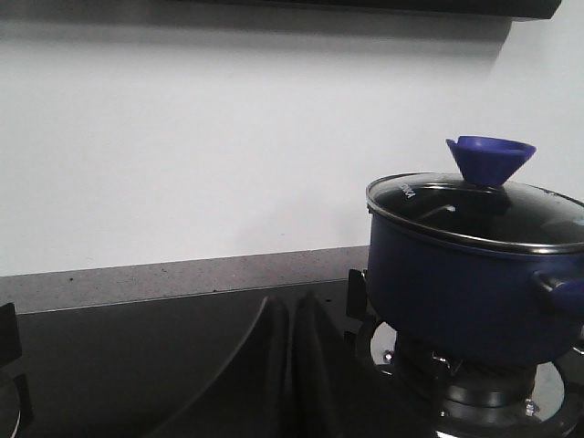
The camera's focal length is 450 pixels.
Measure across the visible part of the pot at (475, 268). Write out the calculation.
Real size ≈ 16.3 cm
Edges: (475, 137), (475, 360)
Apparent size = 360 − 137 = 223 px
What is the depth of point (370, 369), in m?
0.367
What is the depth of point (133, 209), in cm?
52.8
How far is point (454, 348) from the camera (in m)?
0.293
